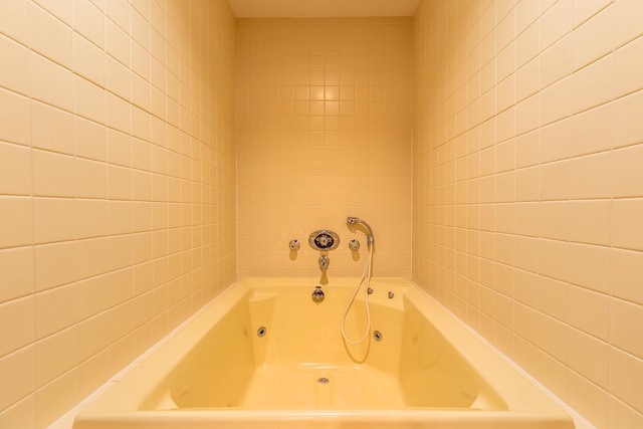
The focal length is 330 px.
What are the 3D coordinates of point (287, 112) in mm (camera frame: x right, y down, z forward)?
(-205, -624, 1985)

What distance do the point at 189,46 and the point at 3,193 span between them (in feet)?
3.18

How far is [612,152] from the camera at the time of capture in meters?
0.59

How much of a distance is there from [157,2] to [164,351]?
1.07m

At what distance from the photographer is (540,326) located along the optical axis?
0.79 m

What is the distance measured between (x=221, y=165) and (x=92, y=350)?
1.11 meters

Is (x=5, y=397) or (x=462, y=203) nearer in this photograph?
(x=5, y=397)

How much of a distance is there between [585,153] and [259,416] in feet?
2.75

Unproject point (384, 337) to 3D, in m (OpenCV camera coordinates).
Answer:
(0.32, 0.63, 1.67)

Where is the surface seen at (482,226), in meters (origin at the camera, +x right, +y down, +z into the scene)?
(0.54, 0.04, 1.08)

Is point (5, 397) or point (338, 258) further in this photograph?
point (338, 258)

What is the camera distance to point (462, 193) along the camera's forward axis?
125 cm

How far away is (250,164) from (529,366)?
1668mm

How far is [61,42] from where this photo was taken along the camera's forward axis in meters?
0.66

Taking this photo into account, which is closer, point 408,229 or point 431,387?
point 431,387

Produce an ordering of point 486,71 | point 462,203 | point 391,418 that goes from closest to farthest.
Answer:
point 391,418 → point 486,71 → point 462,203

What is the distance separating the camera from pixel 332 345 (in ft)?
5.82

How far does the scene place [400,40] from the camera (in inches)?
78.1

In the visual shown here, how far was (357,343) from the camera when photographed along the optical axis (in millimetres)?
1741

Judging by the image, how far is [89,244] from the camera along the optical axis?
0.74m

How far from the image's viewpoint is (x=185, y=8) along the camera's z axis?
1.25 meters

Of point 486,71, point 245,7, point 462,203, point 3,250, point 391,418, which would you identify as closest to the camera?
point 3,250

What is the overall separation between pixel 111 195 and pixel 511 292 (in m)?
1.10
